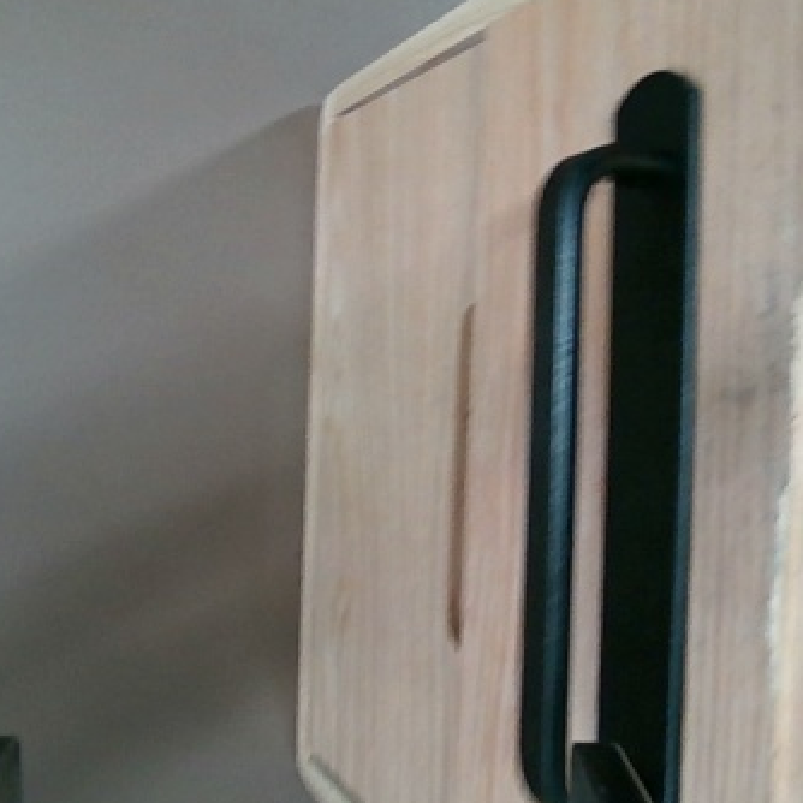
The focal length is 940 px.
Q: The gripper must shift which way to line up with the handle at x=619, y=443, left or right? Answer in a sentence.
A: The answer is right.
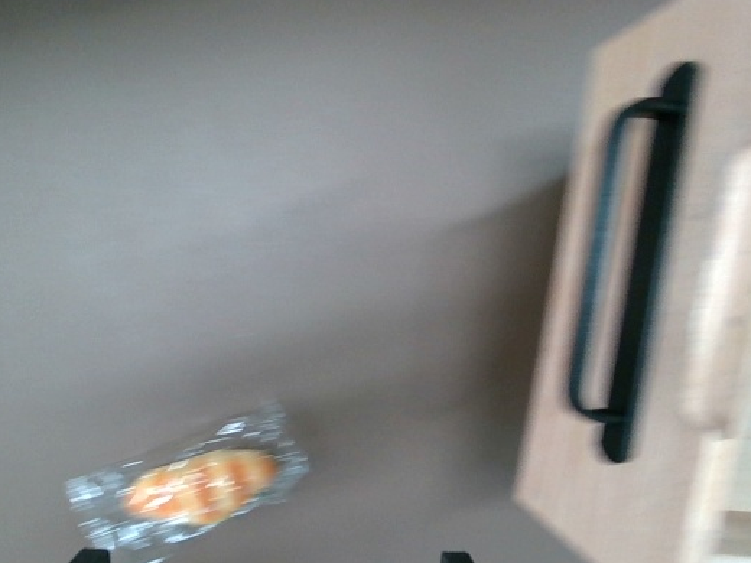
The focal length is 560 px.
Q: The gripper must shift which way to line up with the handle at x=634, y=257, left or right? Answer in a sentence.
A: The answer is right.
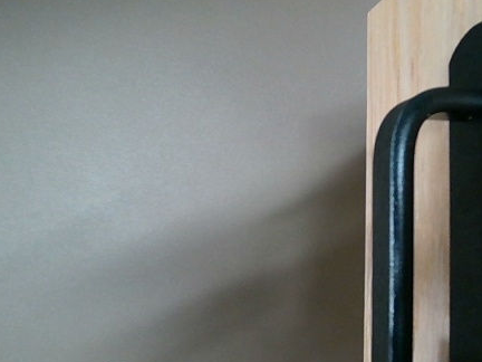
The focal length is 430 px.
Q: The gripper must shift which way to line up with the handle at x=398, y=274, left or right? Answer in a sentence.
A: The answer is right.
